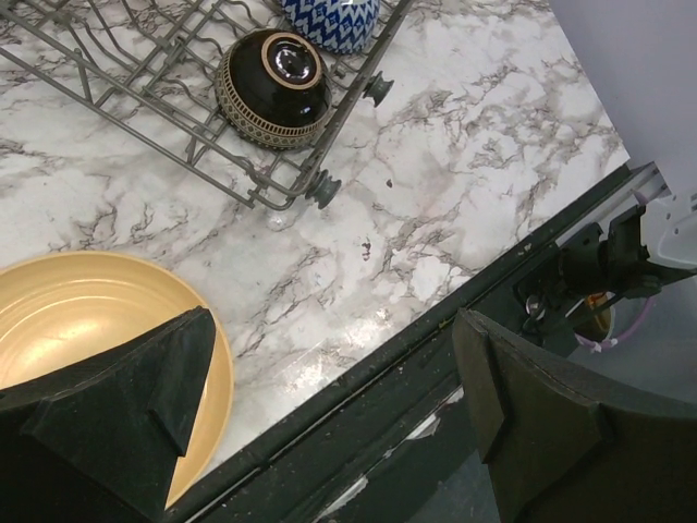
For the tan plate near x=71, y=305 to get to the blue-white bowl near x=340, y=26, it must be dragged across the image to the right.
The answer for where the blue-white bowl near x=340, y=26 is vertically in the image relative to the tan plate near x=71, y=305 is up.
